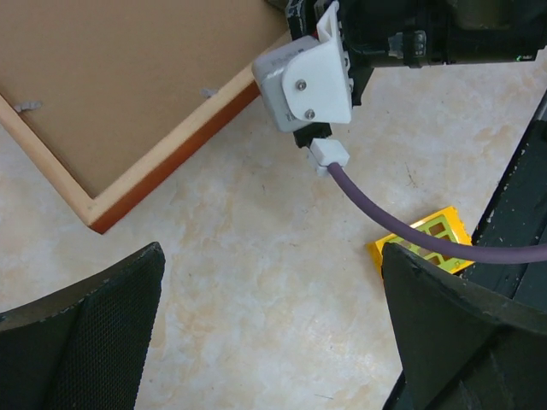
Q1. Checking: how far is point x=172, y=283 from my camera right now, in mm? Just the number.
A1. 384

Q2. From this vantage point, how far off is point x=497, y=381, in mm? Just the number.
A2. 73

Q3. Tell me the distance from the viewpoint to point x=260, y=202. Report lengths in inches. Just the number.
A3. 16.1

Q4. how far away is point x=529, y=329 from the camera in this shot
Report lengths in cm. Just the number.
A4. 6.6

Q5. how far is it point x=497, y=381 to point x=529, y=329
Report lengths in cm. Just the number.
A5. 1.4

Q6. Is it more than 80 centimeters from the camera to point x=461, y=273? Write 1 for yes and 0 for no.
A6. 0

